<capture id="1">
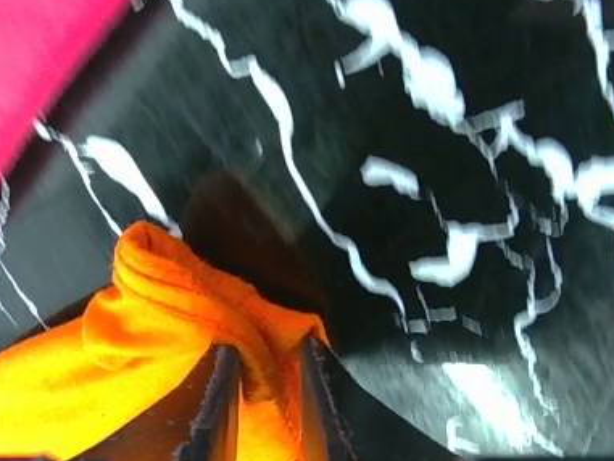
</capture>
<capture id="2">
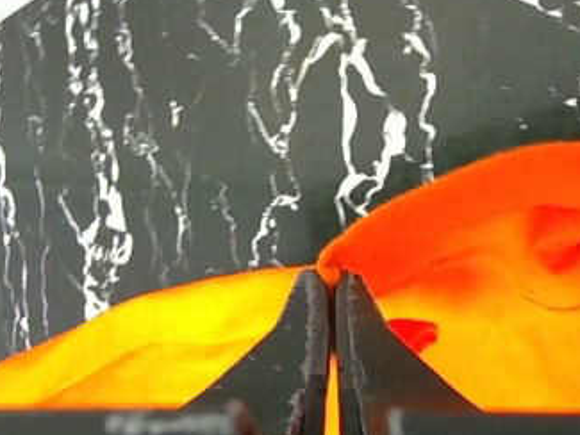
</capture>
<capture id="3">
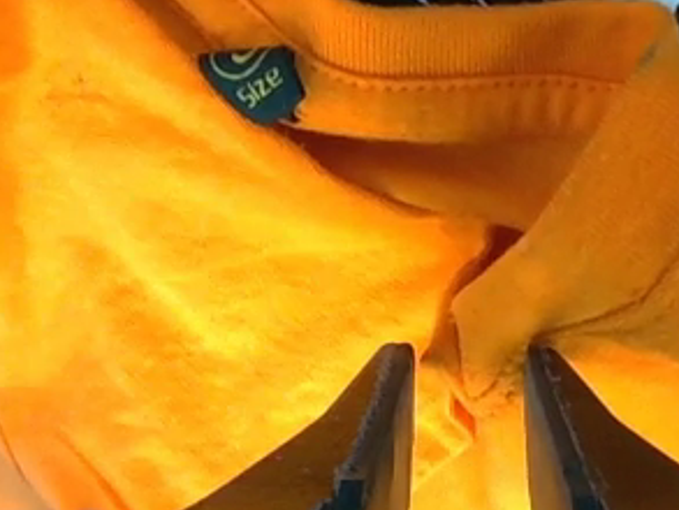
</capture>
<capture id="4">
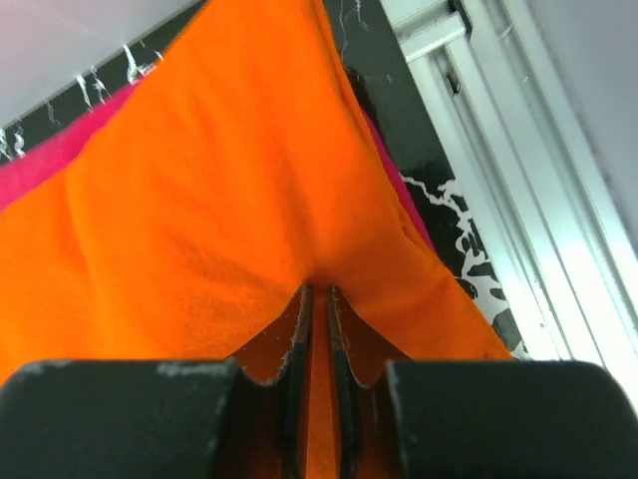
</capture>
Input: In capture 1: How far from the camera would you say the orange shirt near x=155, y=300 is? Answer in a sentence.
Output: That's 142 mm.
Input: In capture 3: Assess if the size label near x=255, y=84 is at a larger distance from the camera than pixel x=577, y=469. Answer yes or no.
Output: Yes.
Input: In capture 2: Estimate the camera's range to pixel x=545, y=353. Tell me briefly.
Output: Around 261 mm.
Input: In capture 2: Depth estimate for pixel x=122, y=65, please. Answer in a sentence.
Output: It's about 468 mm away.
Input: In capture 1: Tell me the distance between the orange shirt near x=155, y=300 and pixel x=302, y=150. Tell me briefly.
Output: Approximately 48 mm.
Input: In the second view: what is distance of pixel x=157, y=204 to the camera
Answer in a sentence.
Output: The depth is 444 mm.
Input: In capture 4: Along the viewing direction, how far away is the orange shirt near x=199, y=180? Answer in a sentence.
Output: It's 139 mm away.
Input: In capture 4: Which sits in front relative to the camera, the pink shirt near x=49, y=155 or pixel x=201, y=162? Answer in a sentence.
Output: Pixel x=201, y=162 is closest.
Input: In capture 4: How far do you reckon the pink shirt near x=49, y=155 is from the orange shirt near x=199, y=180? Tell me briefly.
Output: Somewhere around 109 mm.
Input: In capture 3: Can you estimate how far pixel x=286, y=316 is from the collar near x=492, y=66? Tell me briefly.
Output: About 79 mm apart.
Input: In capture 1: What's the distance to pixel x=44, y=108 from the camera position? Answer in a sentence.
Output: It's roughly 140 mm from the lens.
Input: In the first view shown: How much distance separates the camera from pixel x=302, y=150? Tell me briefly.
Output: Approximately 132 mm.
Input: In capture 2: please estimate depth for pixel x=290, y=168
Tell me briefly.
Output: 374 mm, roughly.
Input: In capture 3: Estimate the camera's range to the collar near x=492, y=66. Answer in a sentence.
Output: It's roughly 132 mm from the lens.
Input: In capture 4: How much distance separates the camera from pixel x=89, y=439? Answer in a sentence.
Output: It's roughly 30 mm from the lens.
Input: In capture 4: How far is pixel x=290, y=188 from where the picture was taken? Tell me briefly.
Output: 134 mm.
